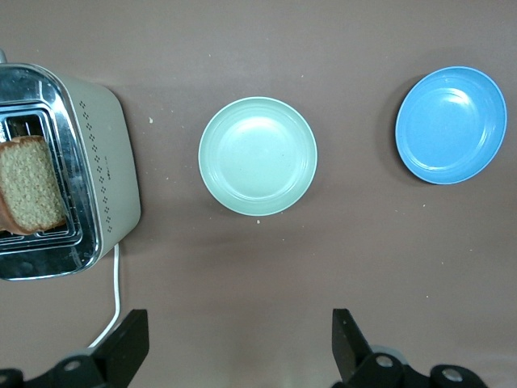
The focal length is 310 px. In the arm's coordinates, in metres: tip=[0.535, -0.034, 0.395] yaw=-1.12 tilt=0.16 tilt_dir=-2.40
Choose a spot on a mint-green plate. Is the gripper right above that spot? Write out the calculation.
Mint-green plate: pixel (257, 145)
Spot straight below the gripper: (244, 179)
Gap right in the image ≈ 0.024 m
Gap up in the image ≈ 0.058 m
Image right, in the arm's axes = (cos(yaw), sin(yaw)) = (cos(-1.12), sin(-1.12)) = (0.436, -0.900)
Image up, in the arm's axes = (-sin(yaw), cos(yaw)) = (0.900, 0.436)
Move = gap right × image right + gap up × image up = 0.024 × (0.436, -0.900) + 0.058 × (0.900, 0.436) = (0.063, 0.004) m
New position = tip + move = (0.535, -0.034) + (0.063, 0.004) = (0.598, -0.030) m
Length of the move = √(0.063² + 0.004²) = 0.063 m
Lined up (within 0.02 m)? 0.063 ≥ 0.02, so no
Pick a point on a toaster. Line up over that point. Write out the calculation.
Toaster: pixel (76, 113)
Spot straight below the gripper: (244, 179)
Gap right in the image ≈ -0.189 m
Gap up in the image ≈ 0.114 m
Image right, in the arm's axes = (cos(yaw), sin(yaw)) = (cos(-1.12), sin(-1.12)) = (0.436, -0.900)
Image up, in the arm's axes = (-sin(yaw), cos(yaw)) = (0.900, 0.436)
Move = gap right × image right + gap up × image up = -0.189 × (0.436, -0.900) + 0.114 × (0.900, 0.436) = (0.020, 0.220) m
New position = tip + move = (0.535, -0.034) + (0.020, 0.220) = (0.555, 0.186) m
Length of the move = √(0.020² + 0.220²) = 0.221 m
Lined up before moving (within 0.02 m)? 0.221 ≥ 0.02, so no
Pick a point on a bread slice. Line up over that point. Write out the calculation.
Bread slice: pixel (31, 202)
Spot straight below the gripper: (244, 179)
Gap right in the image ≈ -0.234 m
Gap up in the image ≈ 0.020 m, after correcting for the viewing angle (in raw pixels, the point is below the landing spot)
Image right, in the arm's axes = (cos(yaw), sin(yaw)) = (cos(-1.12), sin(-1.12)) = (0.436, -0.900)
Image up, in the arm's axes = (-sin(yaw), cos(yaw)) = (0.900, 0.436)
Move = gap right × image right + gap up × image up = -0.234 × (0.436, -0.900) + 0.020 × (0.900, 0.436) = (-0.084, 0.219) m
New position = tip + move = (0.535, -0.034) + (-0.084, 0.219) = (0.451, 0.185) m
Length of the move = √((-0.084)² + 0.219²) = 0.235 m
Lined up before moving (within 0.02 m)? 0.235 ≥ 0.02, so no
